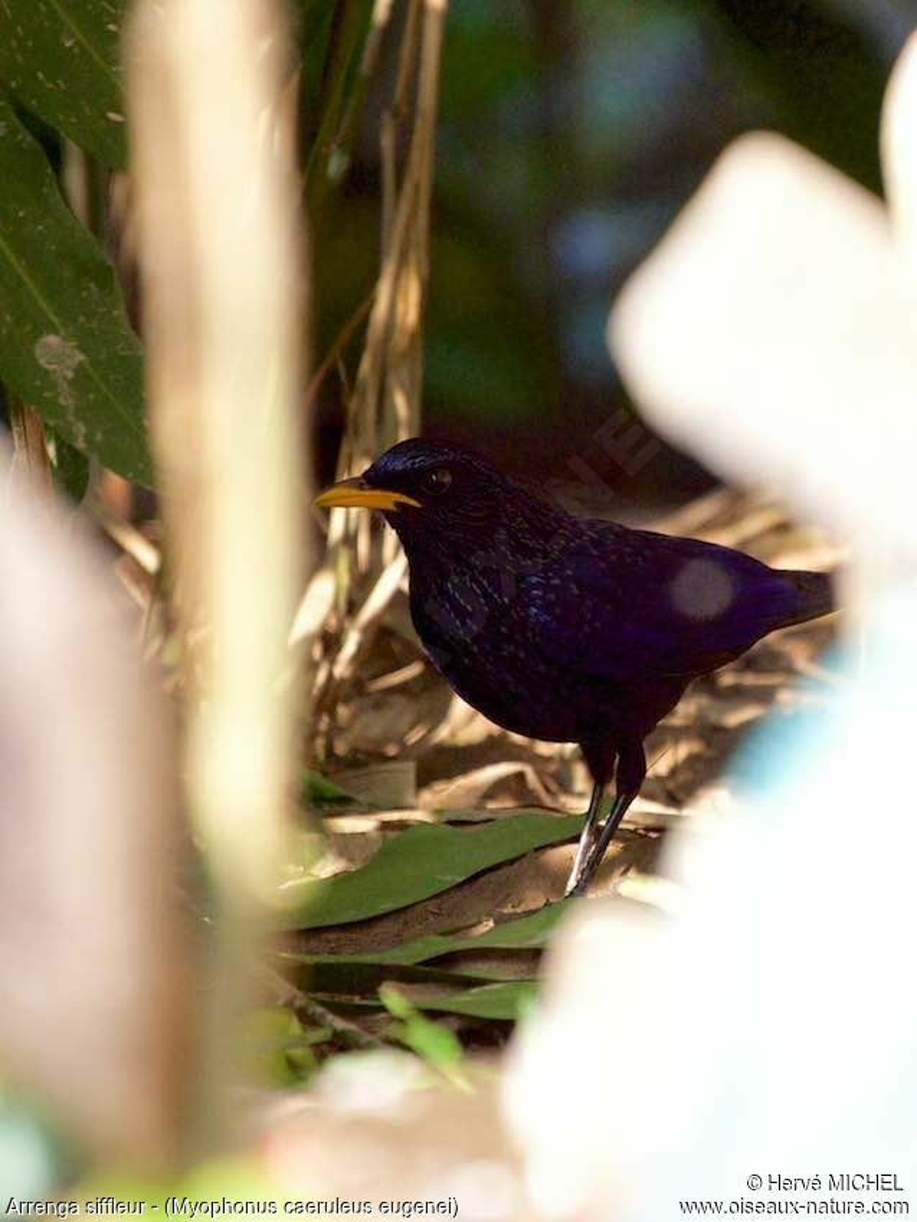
the dark blue bird est. width:
3.9 inches.
the dark blue bird located at 567,611 distance from the green leaf located at 419,868:
5.2 inches.
